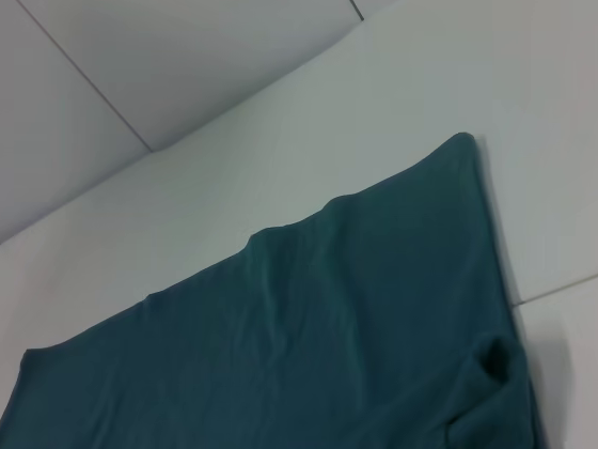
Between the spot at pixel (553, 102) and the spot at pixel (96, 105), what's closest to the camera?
The spot at pixel (553, 102)
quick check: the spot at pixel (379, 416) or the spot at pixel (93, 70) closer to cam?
The spot at pixel (379, 416)
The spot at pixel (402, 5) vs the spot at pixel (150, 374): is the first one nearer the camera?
No
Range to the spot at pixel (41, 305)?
Approximately 836 millimeters
